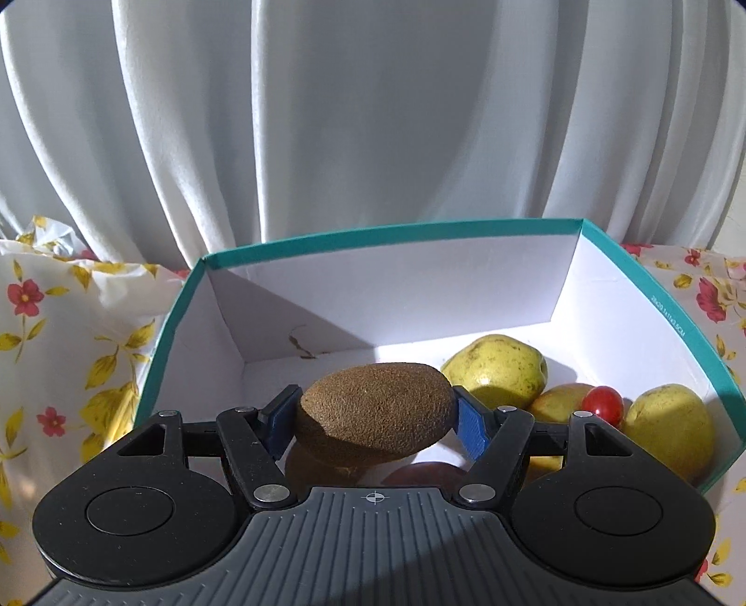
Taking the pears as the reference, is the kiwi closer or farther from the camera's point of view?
Closer
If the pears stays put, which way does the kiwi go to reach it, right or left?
Right
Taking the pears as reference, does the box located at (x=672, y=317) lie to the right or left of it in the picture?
Right
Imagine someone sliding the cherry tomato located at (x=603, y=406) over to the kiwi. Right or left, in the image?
Left
